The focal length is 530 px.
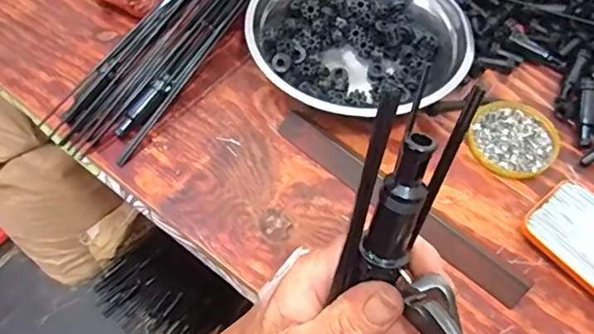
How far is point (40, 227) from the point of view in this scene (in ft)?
3.615

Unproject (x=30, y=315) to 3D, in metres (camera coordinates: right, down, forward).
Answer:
(-0.602, 0.334, 1.188)

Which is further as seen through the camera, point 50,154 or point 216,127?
point 50,154

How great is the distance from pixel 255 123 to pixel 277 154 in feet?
0.146

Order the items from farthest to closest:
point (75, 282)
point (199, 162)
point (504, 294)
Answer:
point (75, 282), point (199, 162), point (504, 294)

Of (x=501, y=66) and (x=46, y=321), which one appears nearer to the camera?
(x=501, y=66)

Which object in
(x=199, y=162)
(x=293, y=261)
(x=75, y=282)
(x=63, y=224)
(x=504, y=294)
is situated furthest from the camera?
(x=75, y=282)

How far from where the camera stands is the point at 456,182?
518 millimetres

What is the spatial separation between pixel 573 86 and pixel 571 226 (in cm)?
16.5

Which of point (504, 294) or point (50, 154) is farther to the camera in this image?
point (50, 154)

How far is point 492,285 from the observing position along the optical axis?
0.449 m

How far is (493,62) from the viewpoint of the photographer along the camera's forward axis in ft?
1.890

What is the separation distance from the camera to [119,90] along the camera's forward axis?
53.5cm

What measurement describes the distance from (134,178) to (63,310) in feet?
2.754

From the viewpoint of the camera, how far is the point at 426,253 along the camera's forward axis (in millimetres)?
243

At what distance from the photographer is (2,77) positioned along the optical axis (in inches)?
22.18

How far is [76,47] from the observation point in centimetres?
59.2

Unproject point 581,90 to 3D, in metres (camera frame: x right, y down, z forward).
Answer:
(0.288, -0.077, 0.532)

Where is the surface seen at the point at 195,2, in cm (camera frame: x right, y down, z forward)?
(-10.7, -17.2, 55.2)

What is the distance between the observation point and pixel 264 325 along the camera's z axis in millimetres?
255

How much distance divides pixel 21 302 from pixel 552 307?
116.0 cm

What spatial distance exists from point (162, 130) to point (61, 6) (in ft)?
0.749

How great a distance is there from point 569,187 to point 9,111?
86.3 cm
